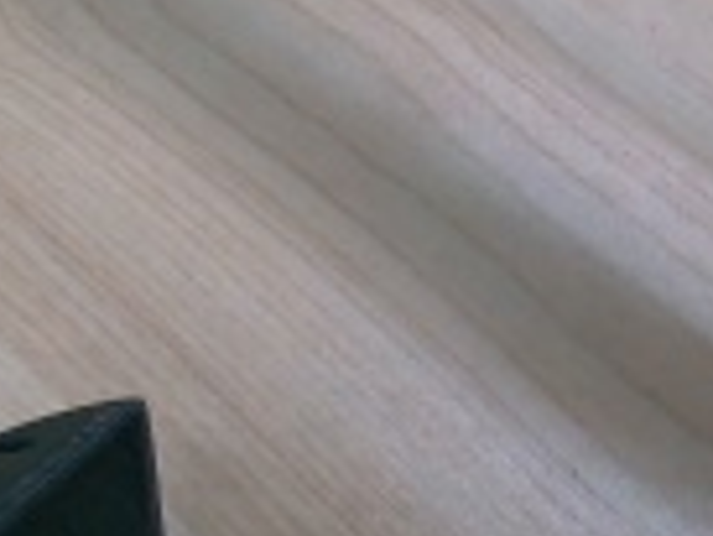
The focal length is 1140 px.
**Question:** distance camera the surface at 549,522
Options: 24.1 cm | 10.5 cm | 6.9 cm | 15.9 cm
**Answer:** 10.5 cm

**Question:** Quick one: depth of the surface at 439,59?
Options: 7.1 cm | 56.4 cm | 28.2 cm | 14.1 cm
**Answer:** 14.1 cm

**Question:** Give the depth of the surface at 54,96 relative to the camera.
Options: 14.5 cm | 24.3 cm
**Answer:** 14.5 cm

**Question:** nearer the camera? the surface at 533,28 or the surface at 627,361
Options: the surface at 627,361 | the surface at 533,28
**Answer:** the surface at 627,361

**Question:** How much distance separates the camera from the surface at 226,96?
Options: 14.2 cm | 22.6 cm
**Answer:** 14.2 cm

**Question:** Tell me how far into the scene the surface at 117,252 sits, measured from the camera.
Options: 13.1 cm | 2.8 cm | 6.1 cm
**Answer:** 13.1 cm

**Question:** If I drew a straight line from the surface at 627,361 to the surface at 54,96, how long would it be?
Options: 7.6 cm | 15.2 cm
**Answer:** 7.6 cm

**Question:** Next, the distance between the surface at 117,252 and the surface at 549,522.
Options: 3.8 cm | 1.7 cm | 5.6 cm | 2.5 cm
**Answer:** 5.6 cm

